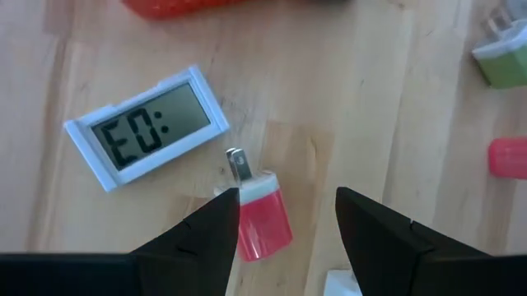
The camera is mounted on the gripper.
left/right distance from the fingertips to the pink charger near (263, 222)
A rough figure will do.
0.01m to the left

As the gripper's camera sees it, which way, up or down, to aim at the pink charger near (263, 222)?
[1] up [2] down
[2] down

